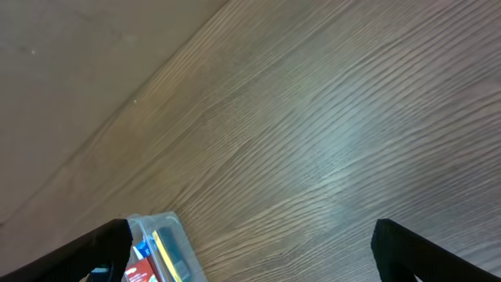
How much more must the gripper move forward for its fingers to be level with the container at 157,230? 27.8 centimeters or so.
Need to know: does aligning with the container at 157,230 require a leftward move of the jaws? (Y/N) Y
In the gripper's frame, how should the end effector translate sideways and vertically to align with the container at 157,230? It's 16.7 centimeters to the left and 27.1 centimeters down in the gripper's frame.
